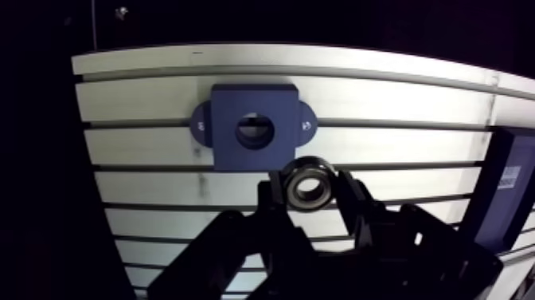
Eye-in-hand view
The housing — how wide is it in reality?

~3.1 in

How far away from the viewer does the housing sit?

~10.5 in

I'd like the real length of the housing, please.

~4.7 in

